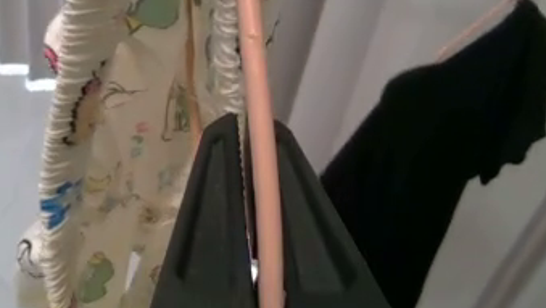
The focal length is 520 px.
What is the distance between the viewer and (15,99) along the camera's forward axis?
187.9 centimetres

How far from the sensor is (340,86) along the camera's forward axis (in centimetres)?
122.9

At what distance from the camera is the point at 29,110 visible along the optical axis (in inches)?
72.82

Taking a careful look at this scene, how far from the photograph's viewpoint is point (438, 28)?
1.030 meters

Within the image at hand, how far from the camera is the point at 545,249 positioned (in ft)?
3.427

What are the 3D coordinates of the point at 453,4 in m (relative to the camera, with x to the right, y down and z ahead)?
(0.326, -0.276, 0.996)

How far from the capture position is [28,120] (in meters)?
1.798

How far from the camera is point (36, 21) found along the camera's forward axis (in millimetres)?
1861

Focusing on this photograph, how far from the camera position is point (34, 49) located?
75.91 inches

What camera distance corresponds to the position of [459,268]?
117.0 cm

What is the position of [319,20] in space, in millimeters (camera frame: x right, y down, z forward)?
(100, -299, 1176)
